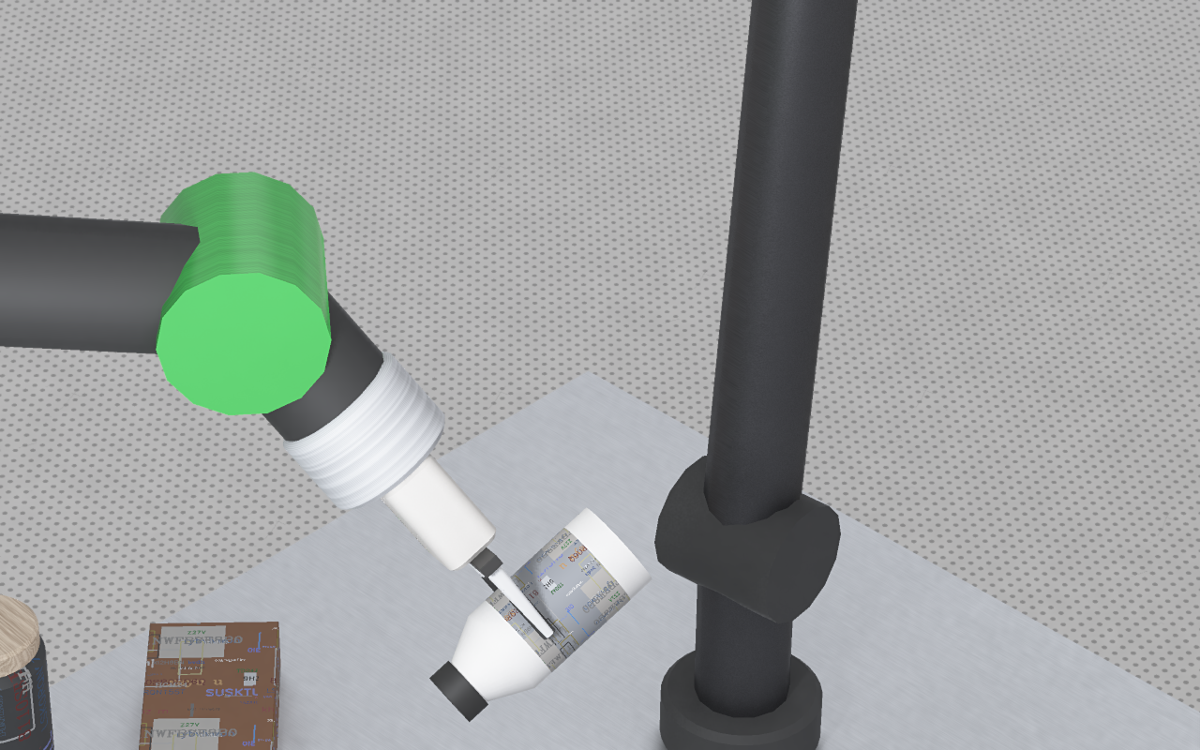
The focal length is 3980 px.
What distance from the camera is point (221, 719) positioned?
7.493 ft

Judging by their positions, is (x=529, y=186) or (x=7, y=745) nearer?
(x=7, y=745)

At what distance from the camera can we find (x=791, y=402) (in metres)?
2.180

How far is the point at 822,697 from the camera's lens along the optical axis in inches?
93.06

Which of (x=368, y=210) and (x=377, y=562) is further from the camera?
(x=368, y=210)

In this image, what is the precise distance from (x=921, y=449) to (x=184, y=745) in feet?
6.249

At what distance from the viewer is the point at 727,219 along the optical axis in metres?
4.431

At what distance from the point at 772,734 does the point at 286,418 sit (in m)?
0.470

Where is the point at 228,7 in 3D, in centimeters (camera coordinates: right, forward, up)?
(-44.9, 480.8, 44.5)

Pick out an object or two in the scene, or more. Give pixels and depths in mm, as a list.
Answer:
- bottle (563, 594): 1979 mm

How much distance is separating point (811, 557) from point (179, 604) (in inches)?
67.16

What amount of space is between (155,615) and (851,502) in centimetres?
71.0

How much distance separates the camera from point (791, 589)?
2.233 meters

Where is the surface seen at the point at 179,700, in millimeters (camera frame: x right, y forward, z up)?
(-243, 2297, -188)

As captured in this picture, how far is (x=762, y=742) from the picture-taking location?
2280 mm

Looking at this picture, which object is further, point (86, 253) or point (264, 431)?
point (264, 431)

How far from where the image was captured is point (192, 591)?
12.705ft

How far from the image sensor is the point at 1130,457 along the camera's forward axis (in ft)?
13.357
